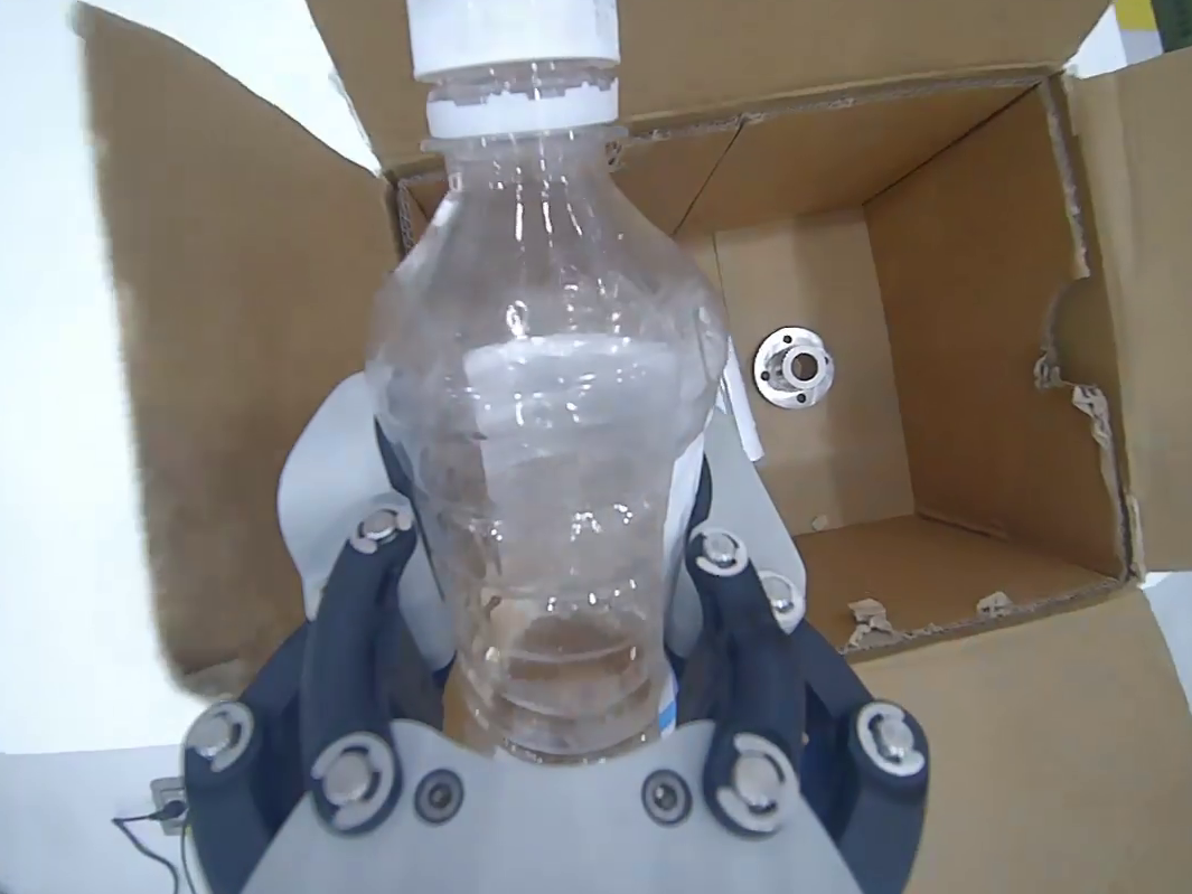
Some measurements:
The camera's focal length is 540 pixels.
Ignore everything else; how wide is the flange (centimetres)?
5.8 cm.
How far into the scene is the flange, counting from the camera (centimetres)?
37.3 cm.
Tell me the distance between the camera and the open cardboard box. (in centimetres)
29.8 cm.
